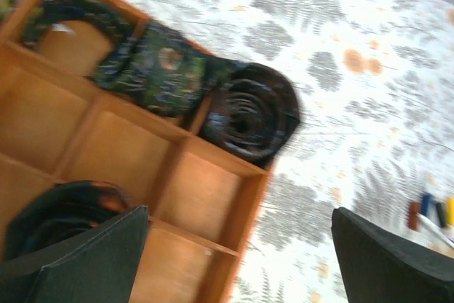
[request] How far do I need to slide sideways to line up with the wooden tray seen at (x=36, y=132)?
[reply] Left by 0.186 m
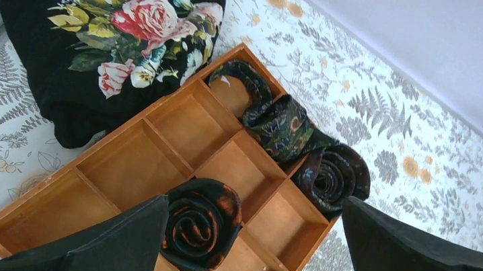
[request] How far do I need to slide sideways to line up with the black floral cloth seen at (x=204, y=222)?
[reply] Left by 0.056 m
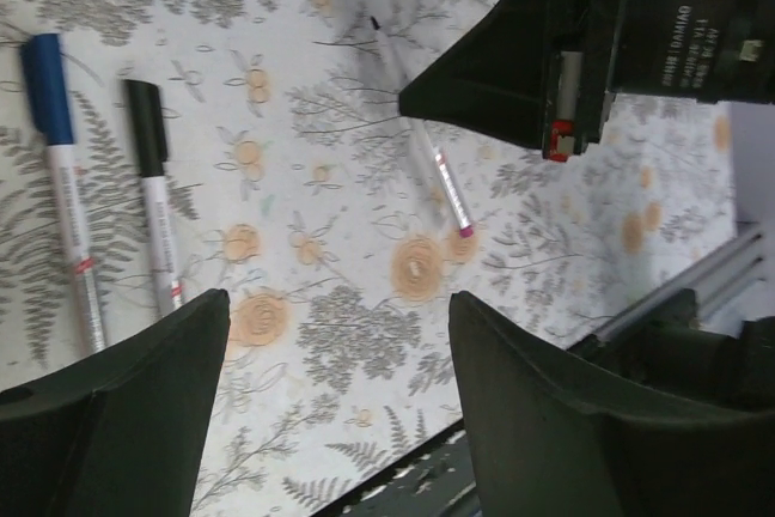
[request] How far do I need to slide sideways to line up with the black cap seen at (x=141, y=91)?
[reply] Left by 0.082 m
